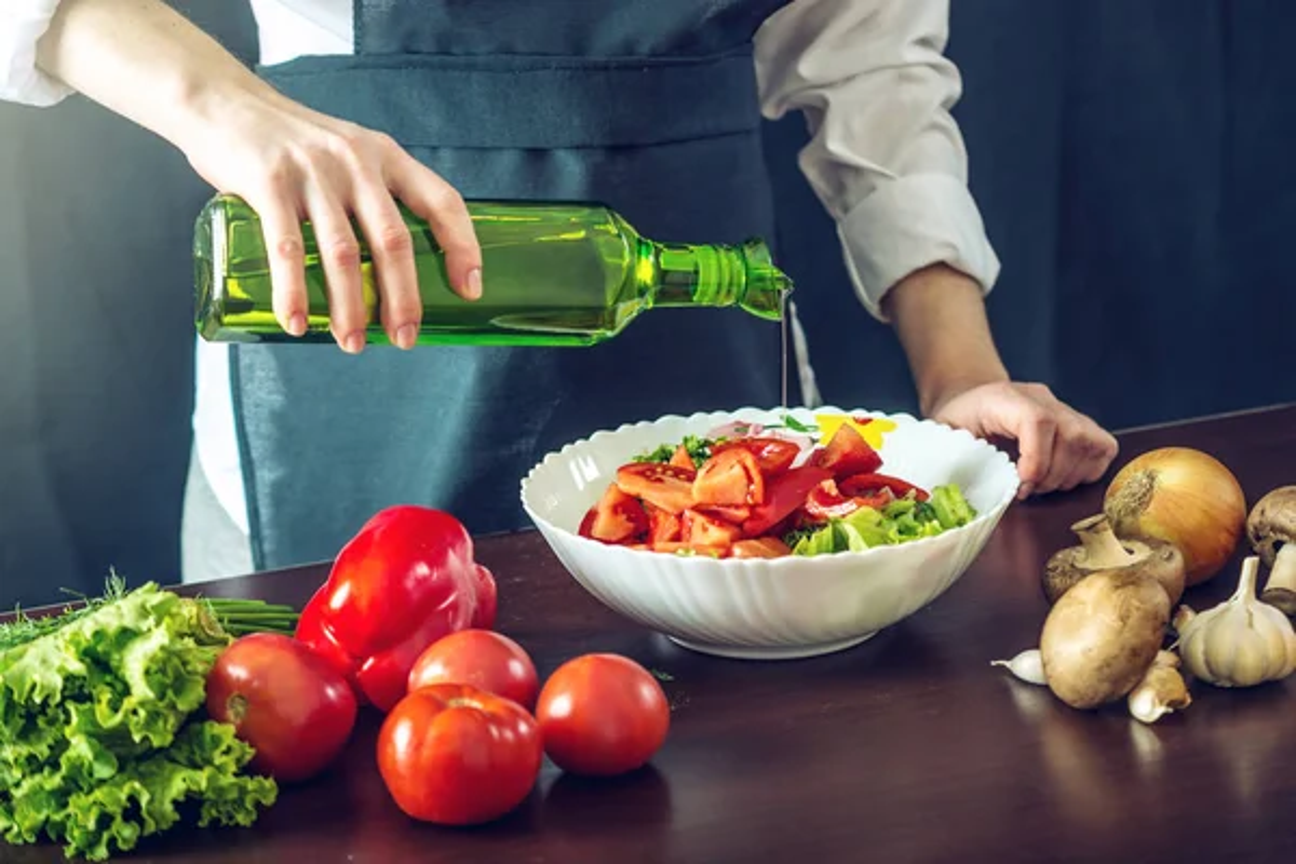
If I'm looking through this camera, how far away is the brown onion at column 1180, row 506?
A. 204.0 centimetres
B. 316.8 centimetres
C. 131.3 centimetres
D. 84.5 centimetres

C. 131.3 centimetres

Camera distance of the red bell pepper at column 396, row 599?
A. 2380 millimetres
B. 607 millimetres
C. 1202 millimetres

C. 1202 millimetres

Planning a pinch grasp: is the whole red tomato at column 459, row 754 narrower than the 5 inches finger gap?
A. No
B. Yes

B. Yes

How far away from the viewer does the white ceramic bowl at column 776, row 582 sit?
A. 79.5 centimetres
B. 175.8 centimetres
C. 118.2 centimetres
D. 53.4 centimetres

C. 118.2 centimetres

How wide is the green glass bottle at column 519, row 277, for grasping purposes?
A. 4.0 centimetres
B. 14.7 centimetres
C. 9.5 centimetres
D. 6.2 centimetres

D. 6.2 centimetres

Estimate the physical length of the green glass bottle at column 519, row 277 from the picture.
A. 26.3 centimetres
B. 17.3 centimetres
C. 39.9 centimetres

A. 26.3 centimetres

